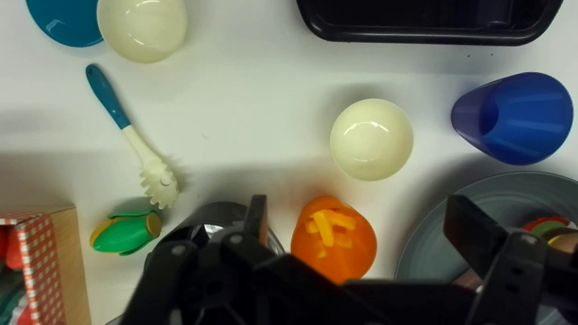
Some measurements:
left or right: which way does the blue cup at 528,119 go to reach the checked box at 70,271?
Left

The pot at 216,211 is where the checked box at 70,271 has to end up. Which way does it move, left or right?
Right

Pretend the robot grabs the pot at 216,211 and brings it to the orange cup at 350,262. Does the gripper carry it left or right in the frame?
Right

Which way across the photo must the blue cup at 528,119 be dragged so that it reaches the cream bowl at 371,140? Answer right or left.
Left

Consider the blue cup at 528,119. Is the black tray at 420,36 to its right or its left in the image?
Left

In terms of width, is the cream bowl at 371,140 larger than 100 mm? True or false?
False

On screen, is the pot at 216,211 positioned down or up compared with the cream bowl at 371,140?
Down

